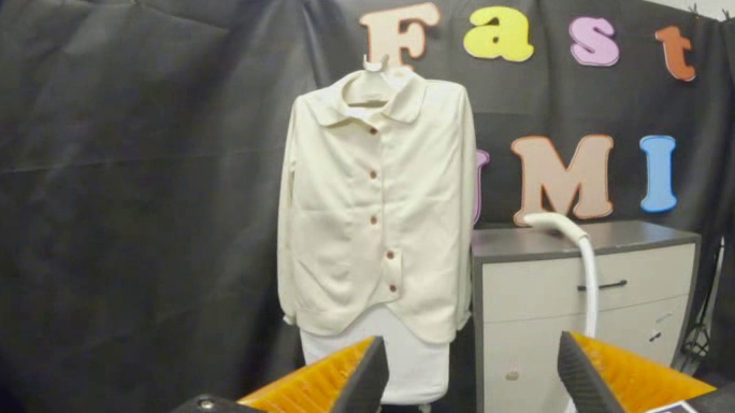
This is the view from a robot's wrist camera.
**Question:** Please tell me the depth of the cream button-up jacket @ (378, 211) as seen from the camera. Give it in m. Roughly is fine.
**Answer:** 0.74 m from the camera.

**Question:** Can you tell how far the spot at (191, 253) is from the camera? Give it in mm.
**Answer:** The camera is 782 mm from the spot at (191, 253).

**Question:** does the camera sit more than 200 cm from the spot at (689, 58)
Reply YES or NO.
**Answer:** NO

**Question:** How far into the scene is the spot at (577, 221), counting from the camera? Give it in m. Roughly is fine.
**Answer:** It's about 0.99 m away.

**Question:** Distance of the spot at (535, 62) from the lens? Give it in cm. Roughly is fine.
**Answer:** It's about 99 cm away.

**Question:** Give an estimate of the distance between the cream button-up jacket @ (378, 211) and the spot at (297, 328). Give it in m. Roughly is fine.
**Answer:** Just about 0.46 m.

